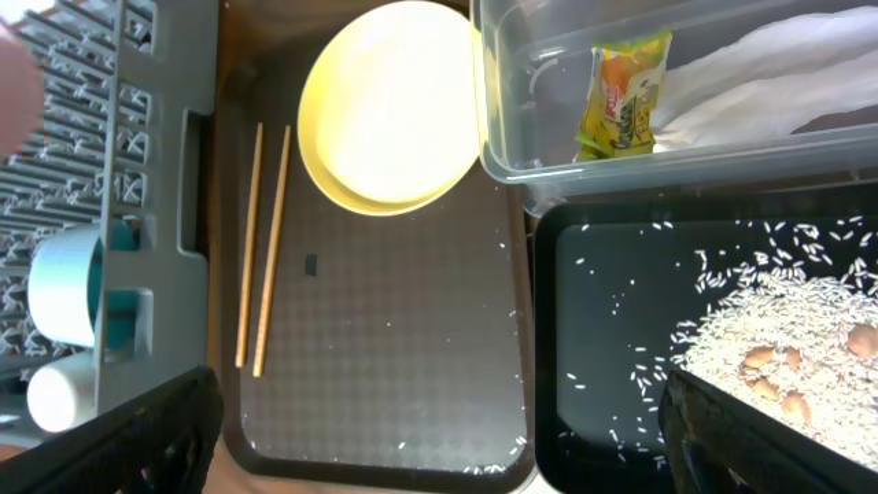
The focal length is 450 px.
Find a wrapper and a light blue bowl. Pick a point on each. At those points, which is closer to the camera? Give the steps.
Wrapper: at (624, 89), depth ≈ 27.9 cm
Light blue bowl: at (62, 280), depth ≈ 35.5 cm
Comparison: 27.9 < 35.5
Closer to the camera: wrapper
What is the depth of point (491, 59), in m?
0.271
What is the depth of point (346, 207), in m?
0.383
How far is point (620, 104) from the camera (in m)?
0.272
